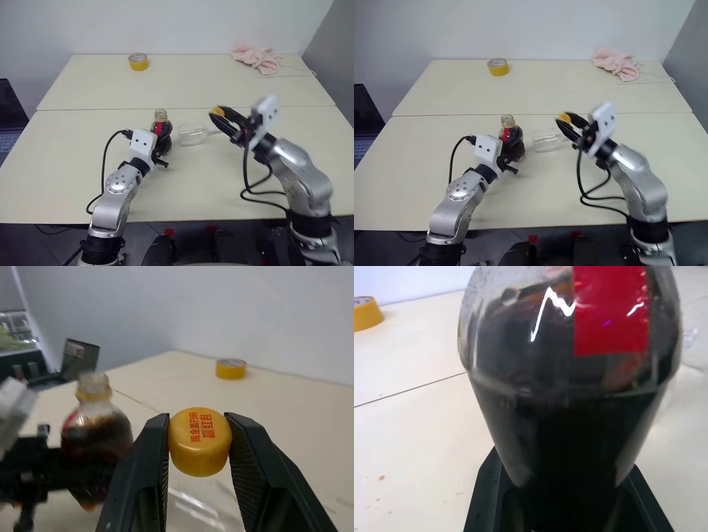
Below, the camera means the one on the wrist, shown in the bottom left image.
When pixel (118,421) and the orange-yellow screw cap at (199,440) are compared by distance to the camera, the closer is the orange-yellow screw cap at (199,440).
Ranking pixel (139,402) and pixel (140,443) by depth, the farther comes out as pixel (139,402).
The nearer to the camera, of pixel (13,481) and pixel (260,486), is pixel (260,486).
